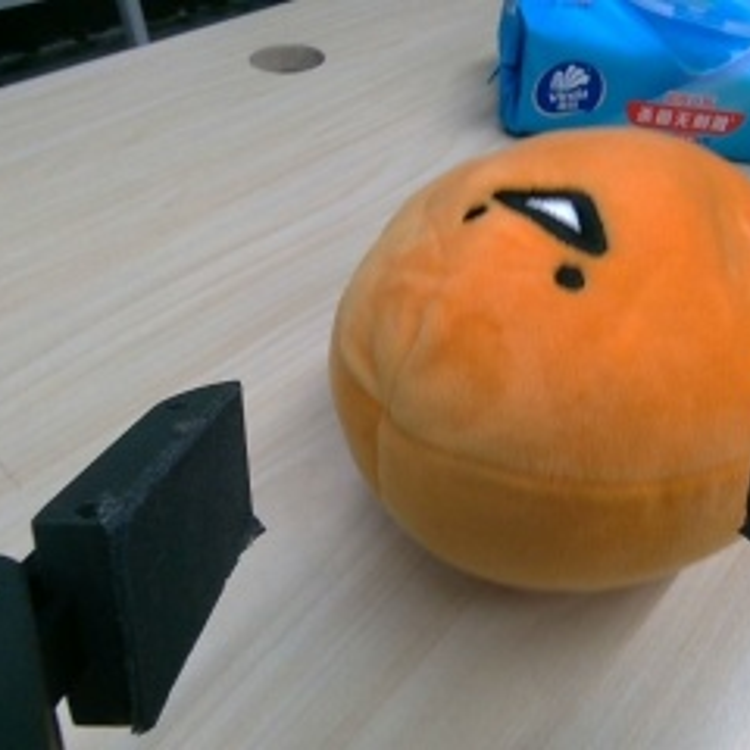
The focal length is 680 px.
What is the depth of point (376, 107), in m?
0.401
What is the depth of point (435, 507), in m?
0.142
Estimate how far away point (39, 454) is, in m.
0.220
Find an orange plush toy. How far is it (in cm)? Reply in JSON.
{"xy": [589, 292], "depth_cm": 13.0}
